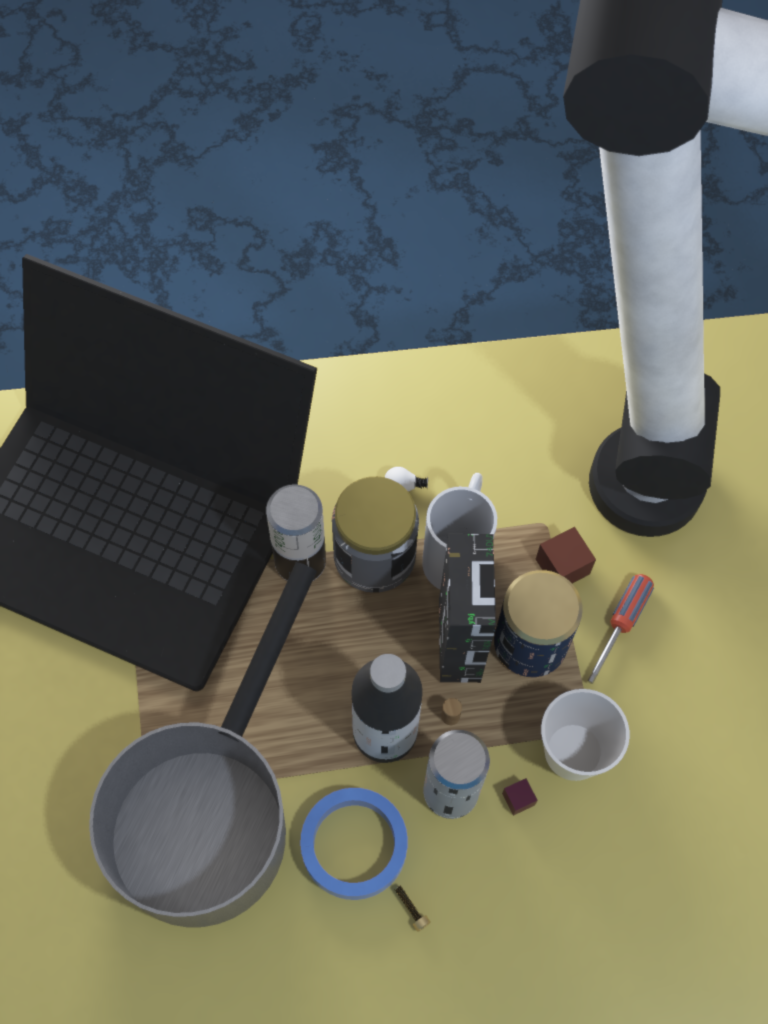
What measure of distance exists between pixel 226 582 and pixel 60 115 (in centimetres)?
140.3

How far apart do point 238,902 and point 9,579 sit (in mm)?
415

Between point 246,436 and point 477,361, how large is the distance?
0.961 feet

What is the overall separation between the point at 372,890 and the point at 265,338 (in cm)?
122.1

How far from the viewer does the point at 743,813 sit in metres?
1.291

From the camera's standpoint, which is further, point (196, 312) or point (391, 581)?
point (196, 312)

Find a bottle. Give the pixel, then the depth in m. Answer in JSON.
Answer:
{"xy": [386, 708], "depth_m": 1.167}

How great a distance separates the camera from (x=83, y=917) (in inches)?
49.01

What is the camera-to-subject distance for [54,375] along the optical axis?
1.400m

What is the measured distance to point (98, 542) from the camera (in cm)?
138.2

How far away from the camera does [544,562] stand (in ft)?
4.498

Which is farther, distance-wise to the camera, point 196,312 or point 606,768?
point 196,312

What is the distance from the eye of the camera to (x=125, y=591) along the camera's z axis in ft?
4.468

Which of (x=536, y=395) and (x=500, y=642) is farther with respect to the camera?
(x=536, y=395)

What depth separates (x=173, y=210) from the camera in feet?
7.752

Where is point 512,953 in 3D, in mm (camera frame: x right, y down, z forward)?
(118, 404, 1237)

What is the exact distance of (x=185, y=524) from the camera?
1392 mm

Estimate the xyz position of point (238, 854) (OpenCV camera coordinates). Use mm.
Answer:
(-136, 321, 1265)
